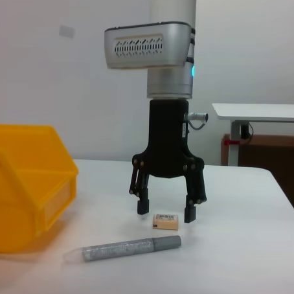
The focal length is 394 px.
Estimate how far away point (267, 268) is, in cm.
40.0
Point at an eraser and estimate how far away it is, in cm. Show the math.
Pixel: (165, 221)
Endpoints: (153, 221), (178, 222)
Size in pixels = √((178 - 153)² + (222 - 221)²) = 25 px
Physical size ≈ 3.1 cm
Distance = focal length × physical size / size in pixels = 394 × 3.1 / 25 = 48.9 cm
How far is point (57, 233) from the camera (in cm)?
47.8
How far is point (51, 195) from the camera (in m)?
0.431
